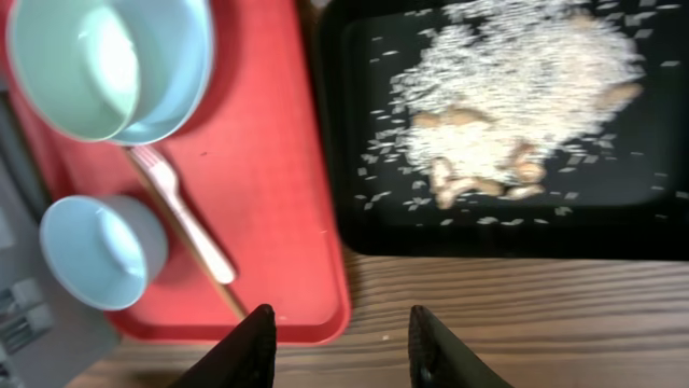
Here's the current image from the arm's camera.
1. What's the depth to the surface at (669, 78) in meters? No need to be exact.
approx. 0.23 m
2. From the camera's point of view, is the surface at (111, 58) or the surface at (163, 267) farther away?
the surface at (163, 267)
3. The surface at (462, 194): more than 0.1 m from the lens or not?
yes
